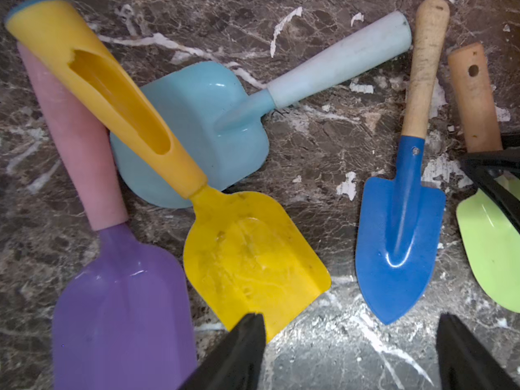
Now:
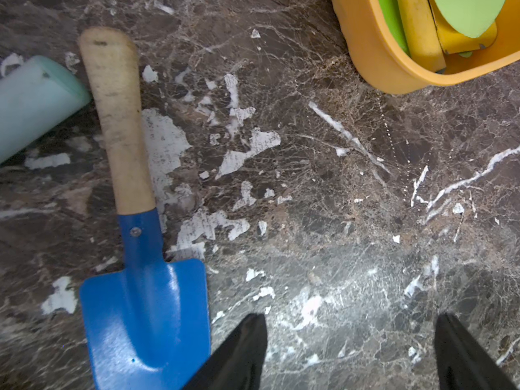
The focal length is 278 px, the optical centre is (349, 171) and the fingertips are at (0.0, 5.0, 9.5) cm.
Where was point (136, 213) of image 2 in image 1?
[419, 137]
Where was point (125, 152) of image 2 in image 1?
[426, 89]
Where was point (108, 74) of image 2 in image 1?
[436, 30]
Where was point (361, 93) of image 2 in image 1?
out of view
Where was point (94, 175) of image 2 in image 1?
[384, 106]
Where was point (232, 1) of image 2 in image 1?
[494, 0]
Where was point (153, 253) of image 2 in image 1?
[418, 173]
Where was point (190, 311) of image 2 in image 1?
[427, 231]
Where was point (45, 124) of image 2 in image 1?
[385, 57]
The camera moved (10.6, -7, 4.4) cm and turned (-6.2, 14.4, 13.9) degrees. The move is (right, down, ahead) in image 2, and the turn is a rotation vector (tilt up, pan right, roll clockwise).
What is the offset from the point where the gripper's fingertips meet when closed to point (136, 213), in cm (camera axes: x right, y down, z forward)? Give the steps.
In image 1: (419, 137)
Lens distortion: small
With the camera's turn undone = (419, 137) rotated by (6.2, -14.4, -13.9) degrees = (335, 100)
Disparity in x = 335 − 136 = 199 px
Pixels from centre = 335 − 349 = -14 px
Depth = (focal length × move right − pixels from centre × move ahead) / disparity = (278 × 10.6 − (-14) × 4.4) / 199 = (2946.8 − (-61.6)) / 199 = 3008.4 / 199 = 15.1 cm
Right of the camera = (x − centre x) × depth / focal length = (136 − 349) × 15.1 / 278 = -11.6 cm
Down from the camera = (y − centre y) × depth / focal length = (213 − 171) × 15.1 / 278 = 2.3 cm
Offset = (right, down, depth) − fingertips = (-11.6, 2.3, 15.1) − (0.0, 5.0, 9.5) = (-11.6, -2.7, 5.6) cm
Would closing now pinch that exact spot? no
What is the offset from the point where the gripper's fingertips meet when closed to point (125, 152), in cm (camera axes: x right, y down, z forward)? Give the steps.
In image 1: (426, 89)
Lens distortion: small
With the camera's turn undone = (426, 89) rotated by (6.2, -14.4, -13.9) degrees = (331, 50)
Disparity in x = 331 − 125 = 206 px
Pixels from centre = 331 − 349 = -18 px
Depth = (focal length × move right − pixels from centre × move ahead) / disparity = (278 × 10.6 − (-18) × 4.4) / 206 = (2946.8 − (-79.2)) / 206 = 3026 / 206 = 14.7 cm
Right of the camera = (x − centre x) × depth / focal length = (125 − 349) × 14.7 / 278 = -11.8 cm
Down from the camera = (y − centre y) × depth / focal length = (152 − 171) × 14.7 / 278 = -1.0 cm
Offset = (right, down, depth) − fingertips = (-11.8, -1.0, 14.7) − (0.0, 5.0, 9.5) = (-11.8, -6.0, 5.2) cm
Would closing now pinch that exact spot? no
